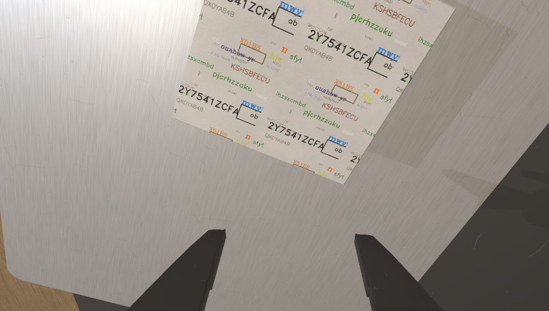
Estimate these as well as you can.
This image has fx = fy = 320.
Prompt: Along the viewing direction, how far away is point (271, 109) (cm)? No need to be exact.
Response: 18 cm

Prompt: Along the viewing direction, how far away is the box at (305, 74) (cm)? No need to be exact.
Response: 17 cm

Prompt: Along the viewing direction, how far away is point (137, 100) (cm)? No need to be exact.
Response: 26 cm

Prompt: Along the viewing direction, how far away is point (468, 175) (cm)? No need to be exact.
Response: 28 cm

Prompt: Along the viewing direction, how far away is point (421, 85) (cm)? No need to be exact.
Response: 24 cm

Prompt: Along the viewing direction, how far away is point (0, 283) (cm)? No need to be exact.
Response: 179 cm

